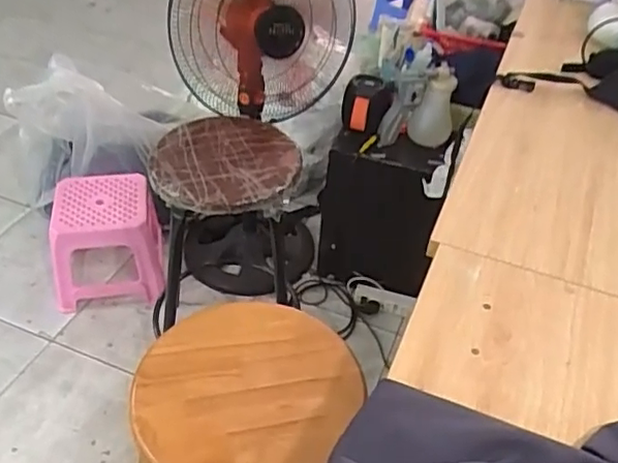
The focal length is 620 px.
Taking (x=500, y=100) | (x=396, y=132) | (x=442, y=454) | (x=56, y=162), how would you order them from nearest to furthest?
1. (x=442, y=454)
2. (x=500, y=100)
3. (x=396, y=132)
4. (x=56, y=162)

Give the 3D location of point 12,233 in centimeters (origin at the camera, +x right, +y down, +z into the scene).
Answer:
(-82.7, 0.4, 172.6)

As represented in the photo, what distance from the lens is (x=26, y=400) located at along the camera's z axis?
141.1 cm

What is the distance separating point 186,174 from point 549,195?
0.627 meters

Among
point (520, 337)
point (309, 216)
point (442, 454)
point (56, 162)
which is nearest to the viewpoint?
point (442, 454)

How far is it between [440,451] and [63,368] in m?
1.188

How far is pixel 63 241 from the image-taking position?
150.3 centimetres

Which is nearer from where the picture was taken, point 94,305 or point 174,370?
point 174,370

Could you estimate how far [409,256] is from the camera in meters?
1.594

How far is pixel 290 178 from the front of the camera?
1.122 metres

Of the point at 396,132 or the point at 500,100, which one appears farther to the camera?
the point at 396,132

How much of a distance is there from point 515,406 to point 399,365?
11.1 centimetres

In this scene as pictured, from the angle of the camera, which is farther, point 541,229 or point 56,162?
point 56,162

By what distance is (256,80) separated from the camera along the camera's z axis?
54.90 inches

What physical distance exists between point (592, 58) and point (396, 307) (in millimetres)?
818

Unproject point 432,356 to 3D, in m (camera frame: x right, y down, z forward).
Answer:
(0.122, 0.123, 0.609)

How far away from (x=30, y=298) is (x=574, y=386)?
138.9 cm

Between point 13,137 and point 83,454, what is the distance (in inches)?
43.02

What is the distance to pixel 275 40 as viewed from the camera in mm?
1240

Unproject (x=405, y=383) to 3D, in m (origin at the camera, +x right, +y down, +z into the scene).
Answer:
(0.090, 0.142, 0.576)

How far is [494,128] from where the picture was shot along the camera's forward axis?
90.2 cm

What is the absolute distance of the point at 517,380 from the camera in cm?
59.0

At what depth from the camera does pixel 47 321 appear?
5.027ft
